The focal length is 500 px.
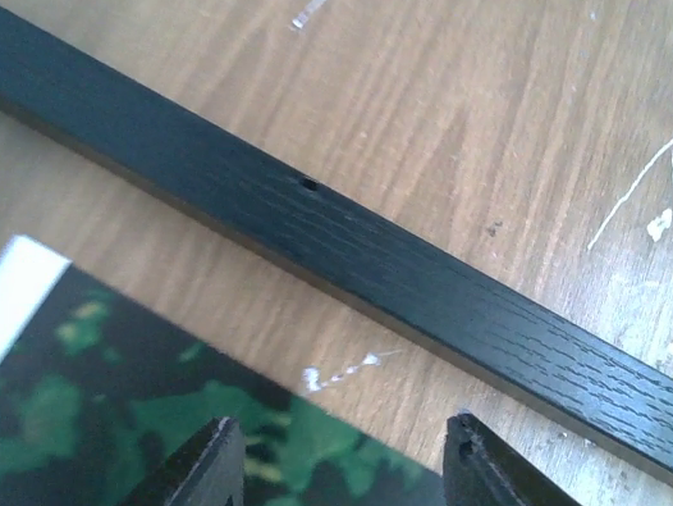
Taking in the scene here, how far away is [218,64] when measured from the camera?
163 mm

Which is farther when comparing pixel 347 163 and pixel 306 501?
pixel 347 163

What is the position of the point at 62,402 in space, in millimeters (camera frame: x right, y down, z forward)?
(-76, 42, 138)

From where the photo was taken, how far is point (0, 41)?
0.467 feet

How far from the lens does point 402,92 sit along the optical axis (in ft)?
0.541

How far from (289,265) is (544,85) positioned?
0.106 metres

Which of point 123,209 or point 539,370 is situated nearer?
point 539,370

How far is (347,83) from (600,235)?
0.311ft

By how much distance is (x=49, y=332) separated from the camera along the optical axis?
14.2cm

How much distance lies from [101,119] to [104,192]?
0.077ft

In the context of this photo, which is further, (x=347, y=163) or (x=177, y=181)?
(x=347, y=163)

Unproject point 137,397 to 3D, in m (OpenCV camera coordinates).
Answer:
(-0.056, 0.041, 0.140)

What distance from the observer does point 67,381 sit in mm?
139

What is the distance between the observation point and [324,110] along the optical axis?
16.2cm

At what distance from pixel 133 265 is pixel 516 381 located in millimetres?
112

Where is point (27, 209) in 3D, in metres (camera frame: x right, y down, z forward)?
(-0.092, -0.013, 0.149)

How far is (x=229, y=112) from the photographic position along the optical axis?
15.9 centimetres

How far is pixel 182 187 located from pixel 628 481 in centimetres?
15.3

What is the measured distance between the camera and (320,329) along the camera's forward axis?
0.484 feet

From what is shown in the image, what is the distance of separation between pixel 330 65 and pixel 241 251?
68 mm

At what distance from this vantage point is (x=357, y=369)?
146mm
